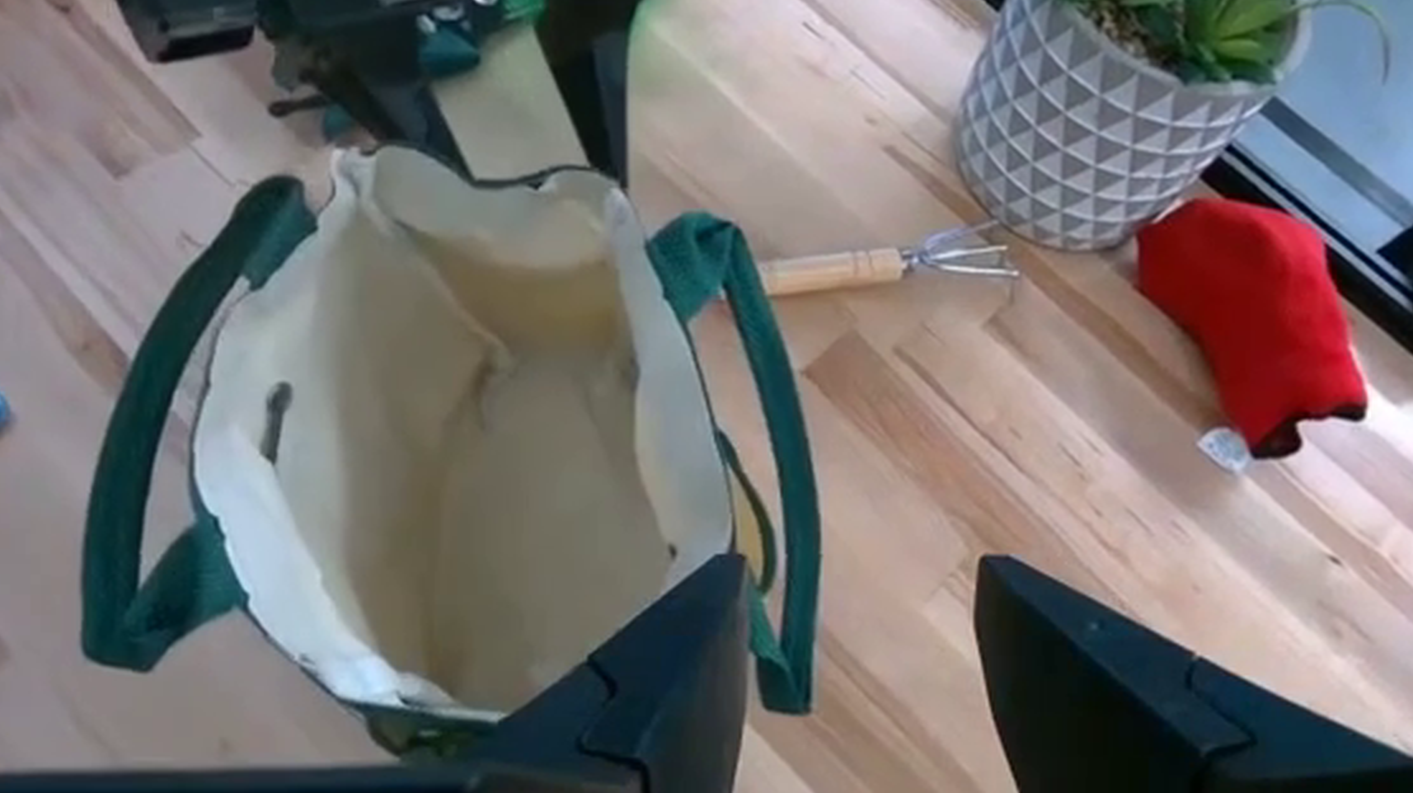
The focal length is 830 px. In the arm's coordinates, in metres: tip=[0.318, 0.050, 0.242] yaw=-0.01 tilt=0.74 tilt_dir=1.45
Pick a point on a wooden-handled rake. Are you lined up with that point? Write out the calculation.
Wooden-handled rake: pixel (890, 265)
Going straight down, the gripper lands at: (787, 680)
Error right in the image: about 0.061 m
Error up in the image: about 0.216 m
Image right, in the arm's axes = (cos(yaw), sin(yaw)) = (cos(-0.01), sin(-0.01)) = (1.000, -0.010)
Image up, in the arm's axes = (-sin(yaw), cos(yaw)) = (0.010, 1.000)
Move = error right * image right + error up * image up = 0.061 * (1.000, -0.010) + 0.216 * (0.010, 1.000) = (0.063, 0.215) m
New position = tip + move = (0.318, 0.050) + (0.063, 0.215) = (0.381, 0.265) m
Distance to move = sqrt(0.063^2 + 0.215^2) = 0.224 m
Lined up (within 0.02 m)? 0.224 >= 0.02, so no
